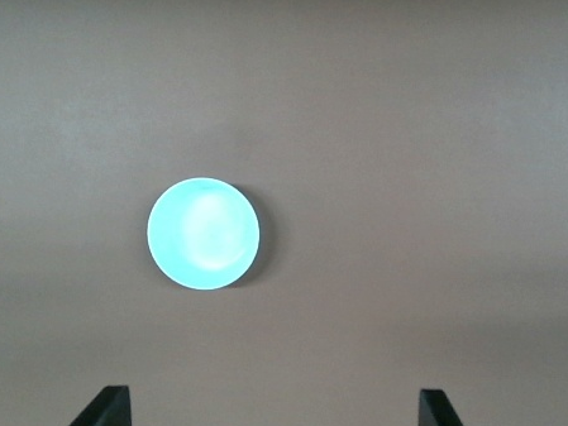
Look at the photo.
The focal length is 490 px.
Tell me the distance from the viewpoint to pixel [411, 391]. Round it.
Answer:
22 inches
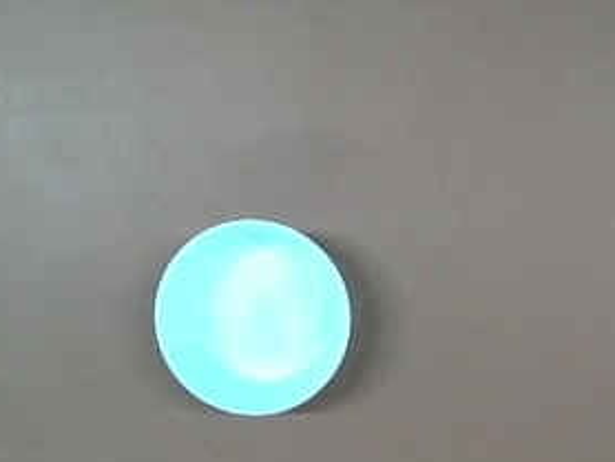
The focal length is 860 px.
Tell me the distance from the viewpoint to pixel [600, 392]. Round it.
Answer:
21 inches
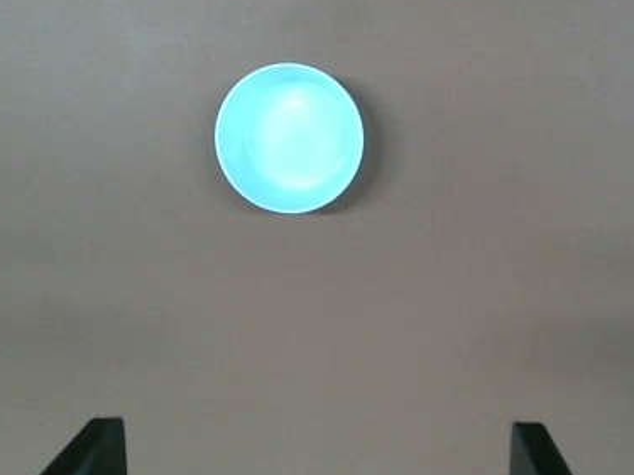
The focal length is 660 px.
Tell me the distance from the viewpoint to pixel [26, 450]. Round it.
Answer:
26 inches
